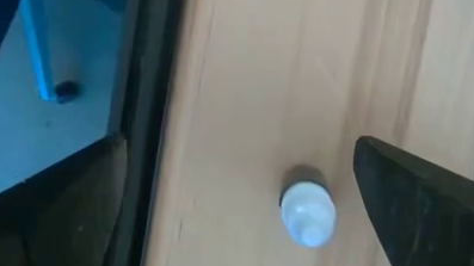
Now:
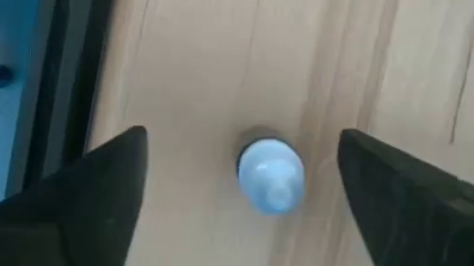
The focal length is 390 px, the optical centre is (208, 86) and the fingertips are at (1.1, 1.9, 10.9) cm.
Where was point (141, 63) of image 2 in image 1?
[200, 110]
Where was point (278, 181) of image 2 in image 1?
[313, 223]
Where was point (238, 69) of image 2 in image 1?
[281, 115]
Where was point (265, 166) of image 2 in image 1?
[302, 209]
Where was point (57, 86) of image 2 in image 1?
[134, 123]
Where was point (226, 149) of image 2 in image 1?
[271, 183]
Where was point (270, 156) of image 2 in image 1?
[307, 200]
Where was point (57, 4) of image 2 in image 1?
[133, 58]
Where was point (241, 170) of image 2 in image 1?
[283, 207]
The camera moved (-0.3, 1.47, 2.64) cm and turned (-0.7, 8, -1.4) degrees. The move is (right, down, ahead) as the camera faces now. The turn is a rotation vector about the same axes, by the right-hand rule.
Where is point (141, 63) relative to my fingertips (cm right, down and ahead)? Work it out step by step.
In image 1: (200, 110)
Lens distortion: small
Without the rotation = (200, 110) rotated by (0.7, -8, 1.4) degrees = (144, 105)
Parallax in y = 105 - 63 = 42 px
Pixels from centre = 105 - 86 = 19 px
Depth = (focal length · move down - pixels from centre · move ahead) / parallax = (390 · 1.47 - 19 · 2.64) / 42 = (573.3 - 50.16) / 42 = 523.14 / 42 = 12.5 cm
Right of the camera = (x - centre x) · depth / focal length = (141 - 208) · 12.5 / 390 = -2.1 cm
Down from the camera = (y - centre y) · depth / focal length = (63 - 86) · 12.5 / 390 = -0.7 cm
Offset = (right, down, depth) - fingertips = (-2.1, -0.7, 12.5) - (1.1, 1.9, 10.9) = (-3.2, -2.6, 1.6) cm
Between the fingers? no
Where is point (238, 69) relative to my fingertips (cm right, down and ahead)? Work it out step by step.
In image 1: (281, 115)
Lens distortion: small
Without the rotation = (281, 115) rotated by (0.7, -8, 1.4) degrees = (225, 111)
Parallax in y = 111 - 69 = 42 px
Pixels from centre = 111 - 86 = 25 px
Depth = (focal length · move down - pixels from centre · move ahead) / parallax = (390 · 1.47 - 25 · 2.64) / 42 = (573.3 - 66) / 42 = 507.3 / 42 = 12.1 cm
Right of the camera = (x - centre x) · depth / focal length = (238 - 208) · 12.1 / 390 = 0.9 cm
Down from the camera = (y - centre y) · depth / focal length = (69 - 86) · 12.1 / 390 = -0.5 cm
Offset = (right, down, depth) - fingertips = (0.9, -0.5, 12.1) - (1.1, 1.9, 10.9) = (-0.2, -2.4, 1.2) cm
Between the fingers? no
